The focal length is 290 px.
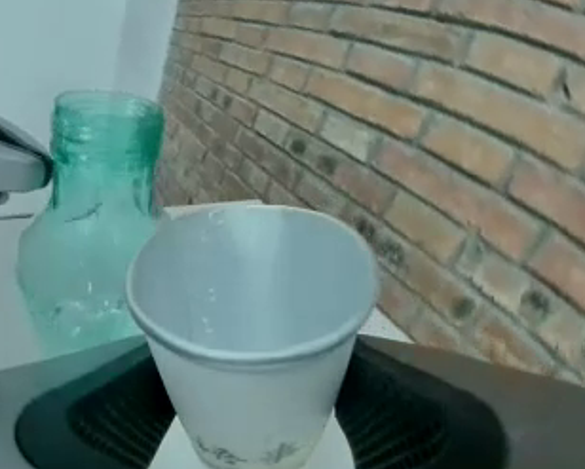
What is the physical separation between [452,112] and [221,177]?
0.558 m

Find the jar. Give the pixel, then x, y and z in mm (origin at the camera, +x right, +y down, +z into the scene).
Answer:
[90,228], at (-110, -1, 134)

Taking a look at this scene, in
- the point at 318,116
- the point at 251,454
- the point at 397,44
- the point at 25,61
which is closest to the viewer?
the point at 251,454

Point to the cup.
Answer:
(253, 293)

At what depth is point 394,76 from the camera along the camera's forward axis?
36.2cm

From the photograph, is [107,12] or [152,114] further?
[107,12]

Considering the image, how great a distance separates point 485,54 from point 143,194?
39.3 cm

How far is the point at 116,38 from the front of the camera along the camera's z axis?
0.873 meters

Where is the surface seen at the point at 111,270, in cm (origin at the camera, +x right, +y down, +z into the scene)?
(-10.4, 2.3, 14.6)

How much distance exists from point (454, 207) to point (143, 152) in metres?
0.350

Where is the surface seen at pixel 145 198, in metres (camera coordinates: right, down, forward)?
(-0.085, -0.020, 0.151)

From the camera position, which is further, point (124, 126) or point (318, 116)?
point (318, 116)

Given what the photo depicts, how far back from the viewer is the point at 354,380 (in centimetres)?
8.8

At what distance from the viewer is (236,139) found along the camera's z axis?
2.127ft

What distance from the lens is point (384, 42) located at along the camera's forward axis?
1.180ft

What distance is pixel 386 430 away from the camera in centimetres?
7.4

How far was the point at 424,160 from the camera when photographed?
35.8cm

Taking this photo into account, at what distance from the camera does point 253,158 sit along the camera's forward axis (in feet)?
2.002

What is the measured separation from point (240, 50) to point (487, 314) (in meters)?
0.711
